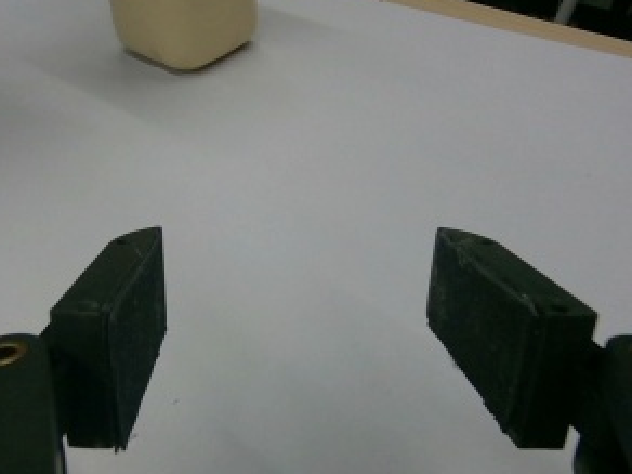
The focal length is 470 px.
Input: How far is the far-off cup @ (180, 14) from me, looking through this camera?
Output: 0.273 m
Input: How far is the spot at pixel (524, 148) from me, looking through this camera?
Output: 0.270 m
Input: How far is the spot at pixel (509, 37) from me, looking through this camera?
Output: 0.366 m
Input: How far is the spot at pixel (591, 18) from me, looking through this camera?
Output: 1.469 m
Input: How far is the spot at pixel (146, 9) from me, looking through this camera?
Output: 0.277 m
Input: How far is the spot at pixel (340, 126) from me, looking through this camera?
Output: 0.276 m
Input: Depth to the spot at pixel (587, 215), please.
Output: 0.236 m
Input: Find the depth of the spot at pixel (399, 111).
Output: 0.290 m
